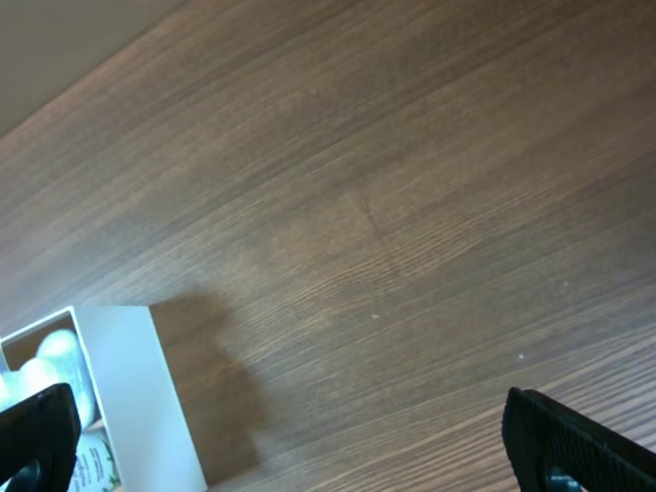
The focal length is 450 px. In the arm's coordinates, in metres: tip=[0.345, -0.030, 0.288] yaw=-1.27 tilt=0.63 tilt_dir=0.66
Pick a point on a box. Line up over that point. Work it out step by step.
Box: at (140, 409)
Going straight down, the gripper lands at: (389, 338)
Gap right in the picture ≈ -0.205 m
Gap up in the picture ≈ -0.060 m
Picture right, in the arm's axes = (cos(yaw), sin(yaw)) = (cos(-1.27), sin(-1.27)) = (0.296, -0.955)
Picture up, in the arm's axes = (-sin(yaw), cos(yaw)) = (0.955, 0.296)
Move = gap right × picture right + gap up × picture up = -0.205 × (0.296, -0.955) + (-0.060) × (0.955, 0.296) = (-0.118, 0.178) m
Target = tip + move = (0.345, -0.030) + (-0.118, 0.178) = (0.227, 0.148) m
Distance to move = √((-0.118)² + 0.178²) = 0.214 m
Already lined up (within 0.02 m)? 0.214 ≥ 0.02, so no
